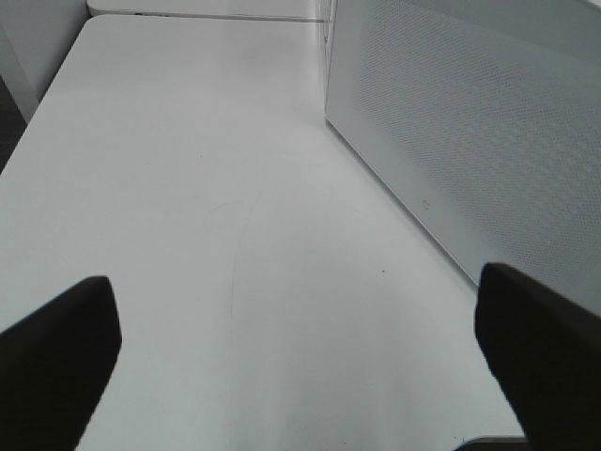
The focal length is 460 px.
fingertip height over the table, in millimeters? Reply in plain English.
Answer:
The fingertips are 252 millimetres off the table.
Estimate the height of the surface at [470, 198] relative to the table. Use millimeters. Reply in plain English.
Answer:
Relative to the table, the height of the surface at [470, 198] is 82 millimetres.
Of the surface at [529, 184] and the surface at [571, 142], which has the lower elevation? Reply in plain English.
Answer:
The one that's lower is the surface at [529, 184].
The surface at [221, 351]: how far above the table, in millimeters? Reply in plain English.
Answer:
Measured up from the table, the surface at [221, 351] is at 0 millimetres.
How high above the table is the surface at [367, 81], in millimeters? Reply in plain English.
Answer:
Relative to the table, the height of the surface at [367, 81] is 98 millimetres.
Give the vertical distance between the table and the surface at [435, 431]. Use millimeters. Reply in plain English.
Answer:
The surface at [435, 431] is 0 millimetres above the table.
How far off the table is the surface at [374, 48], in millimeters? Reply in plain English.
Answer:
Measured up from the table, the surface at [374, 48] is at 134 millimetres.
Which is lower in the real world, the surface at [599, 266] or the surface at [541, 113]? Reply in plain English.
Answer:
Of the surface at [599, 266] and the surface at [541, 113], the surface at [599, 266] is lower.
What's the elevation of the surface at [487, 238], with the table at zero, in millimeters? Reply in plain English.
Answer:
The surface at [487, 238] is 61 millimetres above the table.
